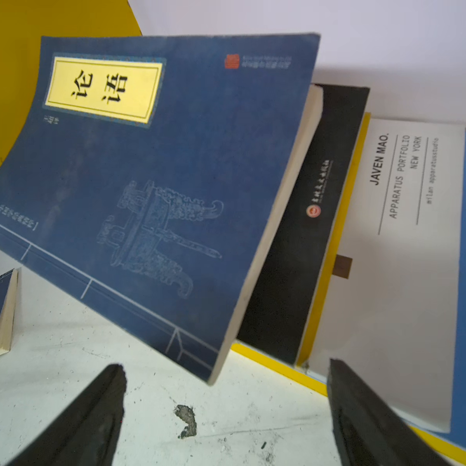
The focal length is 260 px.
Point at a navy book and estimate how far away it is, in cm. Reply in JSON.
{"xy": [134, 198], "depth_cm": 12.9}
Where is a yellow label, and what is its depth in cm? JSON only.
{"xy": [105, 88], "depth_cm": 15.3}
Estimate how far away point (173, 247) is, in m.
0.114
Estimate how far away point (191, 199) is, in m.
0.118
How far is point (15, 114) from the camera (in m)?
0.176
